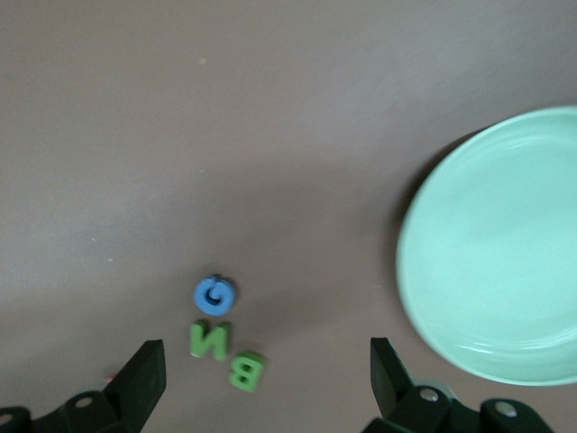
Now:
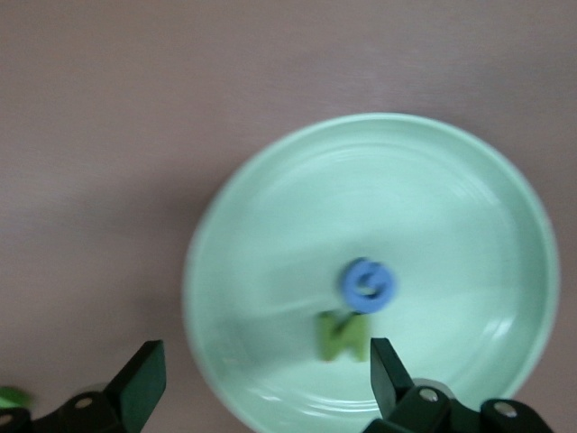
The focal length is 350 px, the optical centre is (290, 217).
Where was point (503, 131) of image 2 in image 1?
out of view
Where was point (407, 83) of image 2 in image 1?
[553, 80]
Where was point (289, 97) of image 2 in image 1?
[456, 107]
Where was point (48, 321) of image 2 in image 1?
[277, 300]
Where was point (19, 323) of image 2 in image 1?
[256, 304]
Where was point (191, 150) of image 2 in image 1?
[382, 157]
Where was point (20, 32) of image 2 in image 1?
[252, 90]
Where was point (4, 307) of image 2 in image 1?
[246, 292]
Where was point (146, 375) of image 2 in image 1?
on the gripper
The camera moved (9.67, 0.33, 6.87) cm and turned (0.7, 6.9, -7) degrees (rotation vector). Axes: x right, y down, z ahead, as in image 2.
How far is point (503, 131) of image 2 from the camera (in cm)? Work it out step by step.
Same point in image 1: out of view, so can't triangulate
Depth by eye: about 19.6 cm
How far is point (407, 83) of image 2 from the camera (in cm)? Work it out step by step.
Same point in image 1: (553, 80)
Lens distortion: small
With the camera's turn undone = (553, 80) rotated by (-0.7, -6.9, 7) degrees = (504, 123)
Disparity in x = 504 - 407 = 97 px
Pixels from centre = 504 - 290 = 214 px
Depth = (focal length * move right - pixels from centre * move ahead) / disparity = (350 * 9.67 - 214 * 6.87) / 97 = (3384.5 - 1470.18) / 97 = 1914.32 / 97 = 19.7 cm
